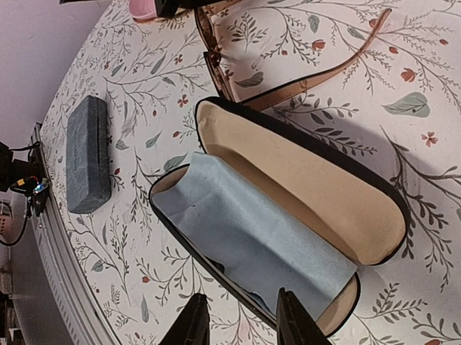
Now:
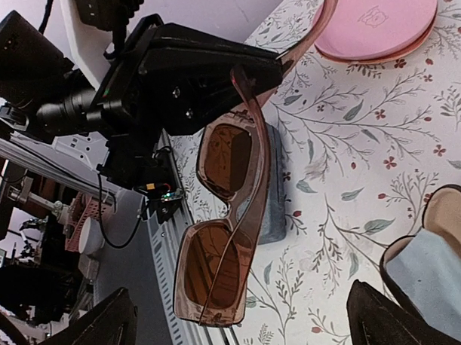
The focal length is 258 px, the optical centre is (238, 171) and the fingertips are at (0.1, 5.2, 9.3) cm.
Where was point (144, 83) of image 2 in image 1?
out of view
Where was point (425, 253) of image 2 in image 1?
[204, 177]
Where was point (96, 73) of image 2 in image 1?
out of view
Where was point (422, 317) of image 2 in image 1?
[188, 241]
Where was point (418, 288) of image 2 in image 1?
[189, 213]
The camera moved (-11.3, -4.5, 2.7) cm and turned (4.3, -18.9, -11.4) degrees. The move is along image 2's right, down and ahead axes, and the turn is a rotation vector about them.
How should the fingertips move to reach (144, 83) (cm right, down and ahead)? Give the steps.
Match in image 1: out of view, so can't triangulate
Depth ≈ 13.1 cm
Right of the camera ≈ -5.2 cm
Down from the camera ≈ -4.9 cm
Offset = (right, down, depth) - fingertips = (-5.2, -4.9, 13.1) - (0.1, 5.2, 9.3) = (-5.3, -10.1, 3.8) cm
Would closing now pinch that exact spot? no
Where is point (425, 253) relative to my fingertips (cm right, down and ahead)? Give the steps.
Match in image 1: (204, 177)
Lens distortion: too large to triangulate
Depth ≈ 15.8 cm
Right of the camera ≈ 14.6 cm
Down from the camera ≈ 6.4 cm
Offset = (right, down, depth) - fingertips = (14.6, 6.4, 15.8) - (0.1, 5.2, 9.3) = (14.5, 1.2, 6.5) cm
Would closing now pinch that exact spot? no
